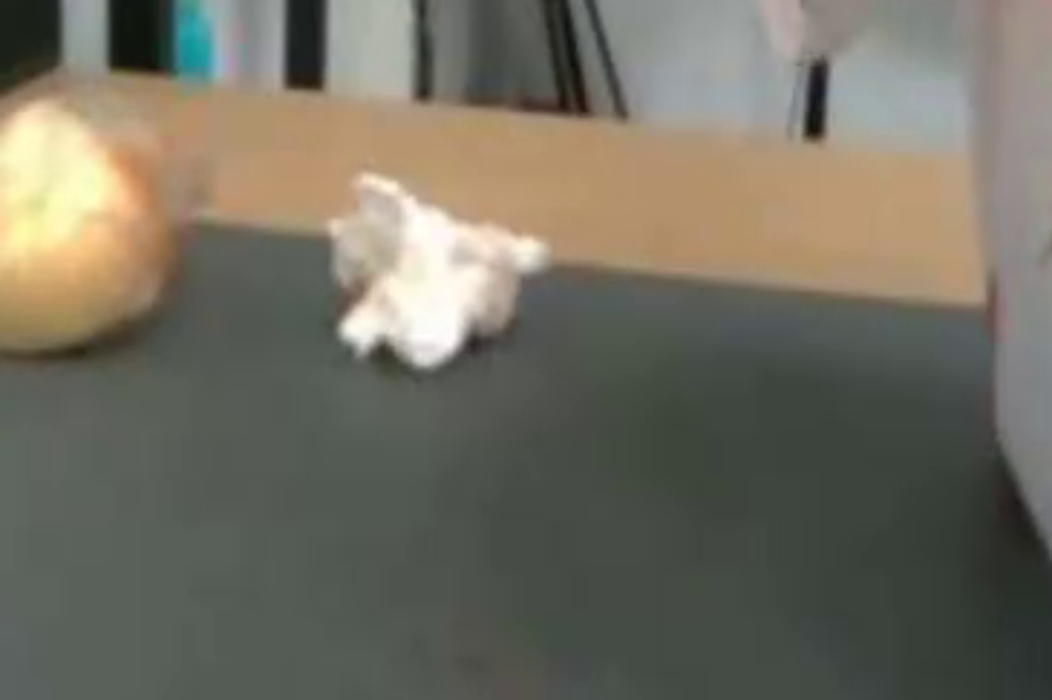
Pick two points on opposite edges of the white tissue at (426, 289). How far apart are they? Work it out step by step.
Actual span ≈ 6.8 cm
Endpoints: (332, 251), (508, 322)
Span in the image = √((508 − 332)² + (322 − 251)²) = 190 px
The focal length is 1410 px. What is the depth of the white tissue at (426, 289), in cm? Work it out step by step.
Distance = focal length × actual span / span in the image = 1410 × 6.8 / 190 = 50.5 cm
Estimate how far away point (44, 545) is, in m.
0.390
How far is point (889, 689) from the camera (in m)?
0.334
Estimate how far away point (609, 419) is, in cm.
46.8
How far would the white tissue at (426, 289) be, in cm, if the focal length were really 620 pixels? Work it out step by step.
Distance = focal length × actual span / span in the image = 620 × 6.8 / 190 = 22.2 cm
